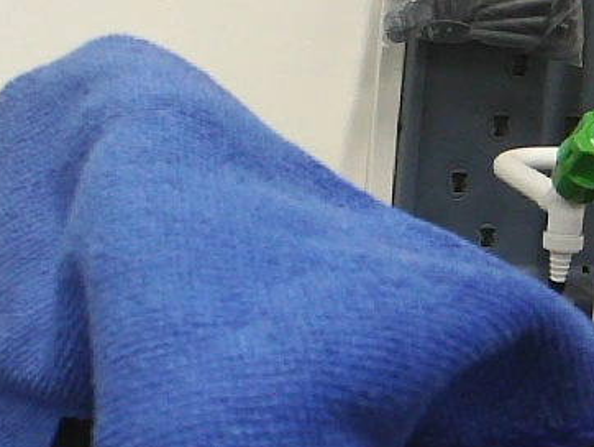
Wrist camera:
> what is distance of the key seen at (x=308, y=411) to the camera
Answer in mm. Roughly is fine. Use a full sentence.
I'd need a view that shows the key, and this one doesn't.
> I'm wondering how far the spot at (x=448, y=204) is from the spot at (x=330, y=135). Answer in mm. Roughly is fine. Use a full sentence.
The actual distance between the spot at (x=330, y=135) and the spot at (x=448, y=204) is close to 139 mm.
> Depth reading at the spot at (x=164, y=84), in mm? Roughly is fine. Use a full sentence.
The distance between the lens and the spot at (x=164, y=84) is 116 mm.
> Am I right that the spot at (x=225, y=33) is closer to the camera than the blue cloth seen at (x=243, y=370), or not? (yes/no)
No.
